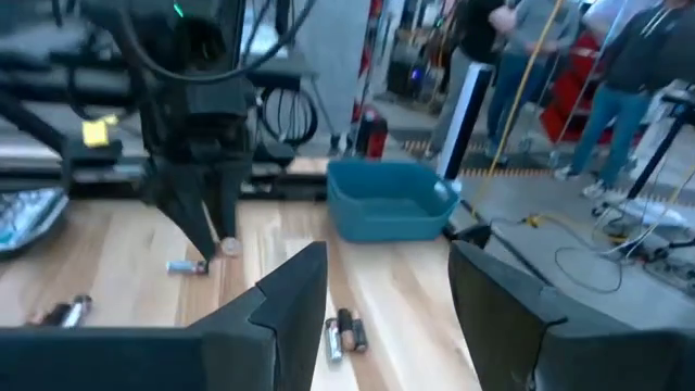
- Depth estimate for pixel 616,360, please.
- The depth is 1.8 inches.
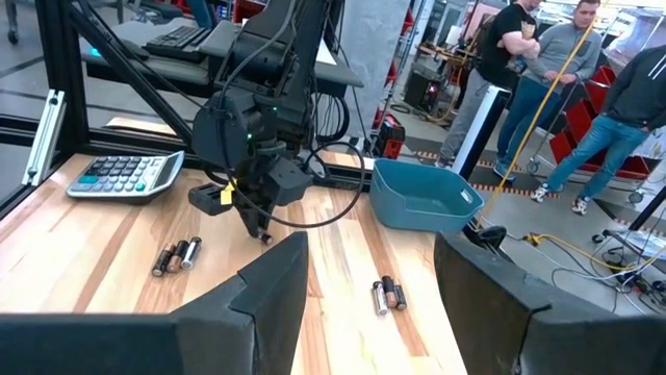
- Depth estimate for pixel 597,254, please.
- The depth is 102.4 inches.
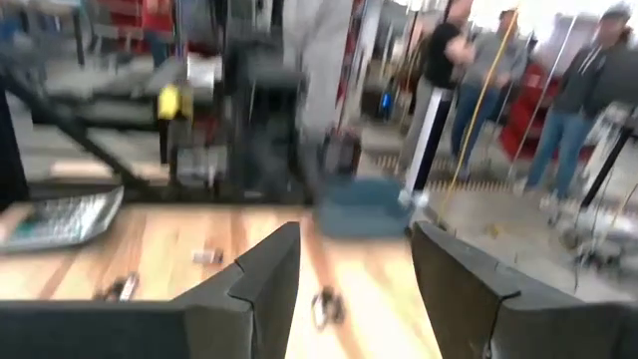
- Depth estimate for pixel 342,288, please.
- The depth is 20.0 inches.
